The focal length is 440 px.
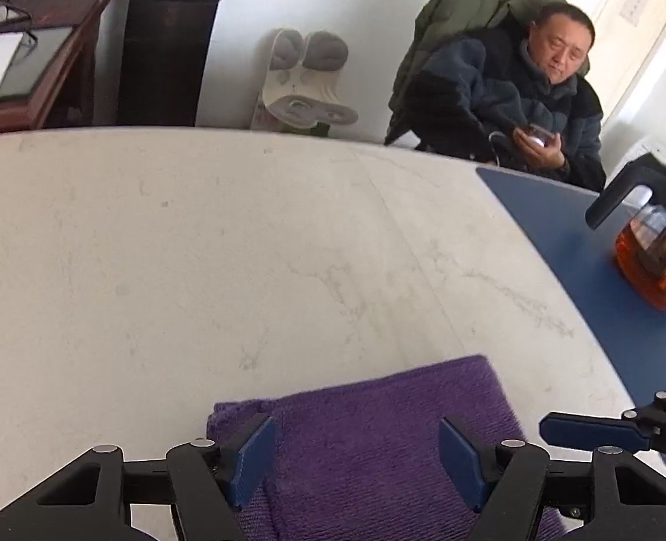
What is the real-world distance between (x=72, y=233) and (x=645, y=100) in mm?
3134

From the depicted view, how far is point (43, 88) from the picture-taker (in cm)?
40.4

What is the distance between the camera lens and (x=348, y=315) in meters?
0.26

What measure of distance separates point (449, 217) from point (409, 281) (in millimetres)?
104

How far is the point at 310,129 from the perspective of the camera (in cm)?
168.7

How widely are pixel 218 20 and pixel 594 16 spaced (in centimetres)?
188.0

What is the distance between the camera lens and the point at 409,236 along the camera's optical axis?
33.4 centimetres

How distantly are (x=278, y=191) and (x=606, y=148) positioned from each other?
2.93 metres

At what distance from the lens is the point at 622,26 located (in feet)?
6.15

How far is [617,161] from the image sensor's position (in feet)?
7.78

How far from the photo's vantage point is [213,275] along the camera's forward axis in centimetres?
25.0

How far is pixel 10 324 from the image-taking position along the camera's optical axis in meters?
0.18

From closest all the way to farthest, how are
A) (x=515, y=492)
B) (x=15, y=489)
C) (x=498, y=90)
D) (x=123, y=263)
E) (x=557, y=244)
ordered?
(x=515, y=492) < (x=15, y=489) < (x=123, y=263) < (x=557, y=244) < (x=498, y=90)

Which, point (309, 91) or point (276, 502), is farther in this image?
point (309, 91)

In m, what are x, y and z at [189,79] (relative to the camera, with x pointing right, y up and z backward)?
(-0.467, 0.628, -1.313)

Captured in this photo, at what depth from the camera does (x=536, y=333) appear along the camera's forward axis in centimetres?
30.1

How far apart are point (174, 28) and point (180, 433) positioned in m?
1.34

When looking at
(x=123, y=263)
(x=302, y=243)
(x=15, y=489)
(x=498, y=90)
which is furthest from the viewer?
(x=498, y=90)

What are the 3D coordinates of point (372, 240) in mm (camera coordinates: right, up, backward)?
(28, 22, -317)

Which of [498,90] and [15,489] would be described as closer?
[15,489]

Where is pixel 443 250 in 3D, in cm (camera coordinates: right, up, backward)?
(8.4, 1.6, -33.5)

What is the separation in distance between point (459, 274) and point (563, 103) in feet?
3.28

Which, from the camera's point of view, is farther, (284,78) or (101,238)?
(284,78)
